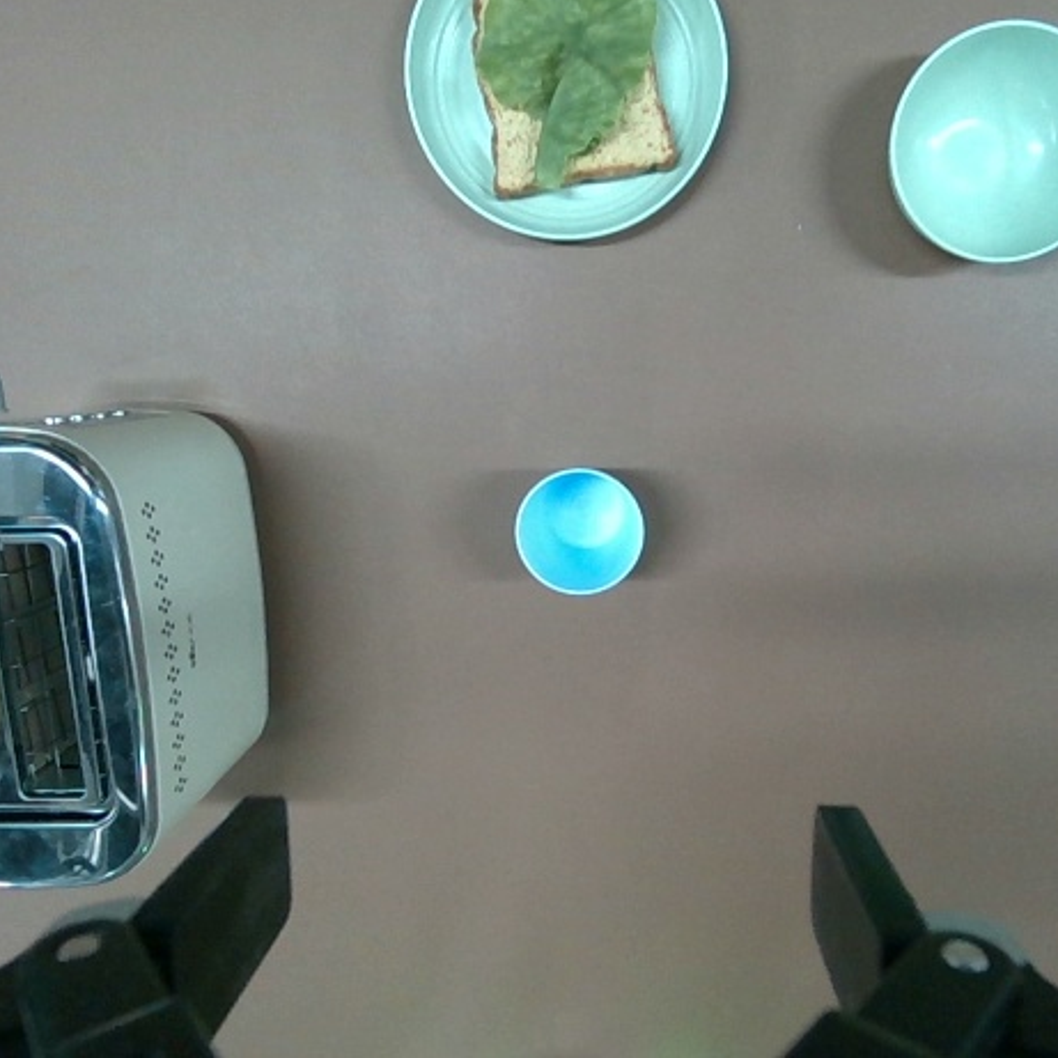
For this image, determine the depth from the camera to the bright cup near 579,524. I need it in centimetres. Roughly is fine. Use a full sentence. Looking through the camera, the bright cup near 579,524 is about 61 centimetres away.
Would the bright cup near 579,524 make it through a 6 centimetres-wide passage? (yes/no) No.
